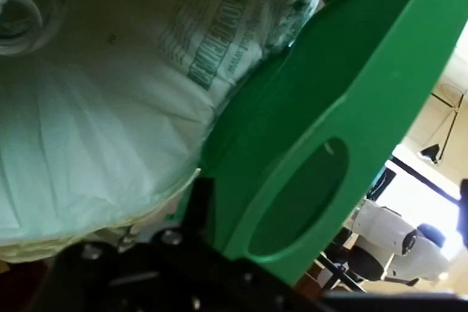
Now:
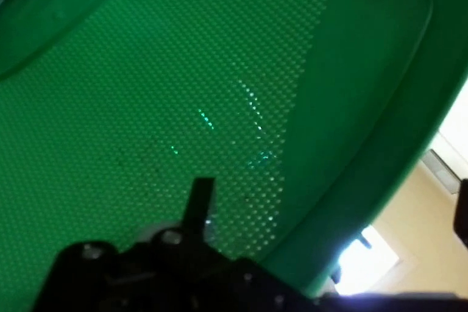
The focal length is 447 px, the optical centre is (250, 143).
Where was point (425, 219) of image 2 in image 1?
out of view
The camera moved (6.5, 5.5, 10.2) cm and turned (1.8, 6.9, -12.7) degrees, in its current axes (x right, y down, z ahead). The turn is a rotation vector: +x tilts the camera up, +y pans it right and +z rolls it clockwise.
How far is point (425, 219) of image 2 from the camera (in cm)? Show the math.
In image 1: out of view, so can't triangulate
Depth ~ 448.9 cm
